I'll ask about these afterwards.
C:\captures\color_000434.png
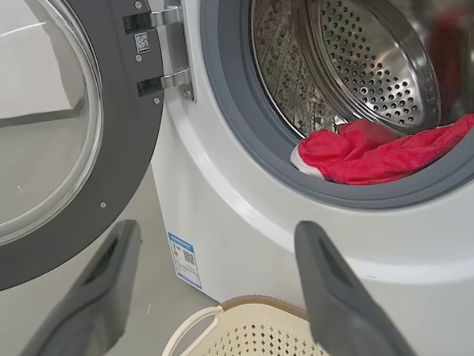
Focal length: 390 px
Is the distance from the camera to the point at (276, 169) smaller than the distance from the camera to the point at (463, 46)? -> Yes.
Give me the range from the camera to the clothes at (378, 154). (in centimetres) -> 45
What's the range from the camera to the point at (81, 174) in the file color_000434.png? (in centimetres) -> 47
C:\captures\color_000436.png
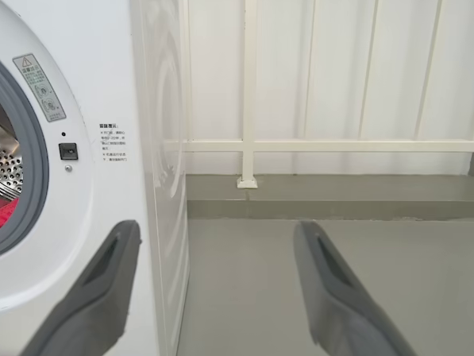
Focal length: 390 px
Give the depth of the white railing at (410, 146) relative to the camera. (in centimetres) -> 145
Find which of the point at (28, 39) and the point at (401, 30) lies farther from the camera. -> point at (401, 30)
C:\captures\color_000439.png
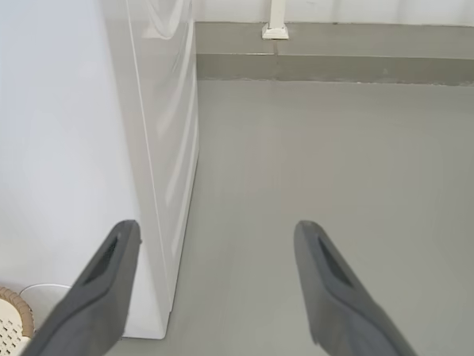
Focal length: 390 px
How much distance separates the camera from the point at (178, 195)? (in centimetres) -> 55
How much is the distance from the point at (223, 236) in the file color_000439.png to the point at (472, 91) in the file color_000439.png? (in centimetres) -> 84
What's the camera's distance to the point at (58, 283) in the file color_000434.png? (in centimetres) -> 81
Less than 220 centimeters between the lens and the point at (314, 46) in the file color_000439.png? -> Yes.
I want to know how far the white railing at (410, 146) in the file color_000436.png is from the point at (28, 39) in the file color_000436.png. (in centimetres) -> 133
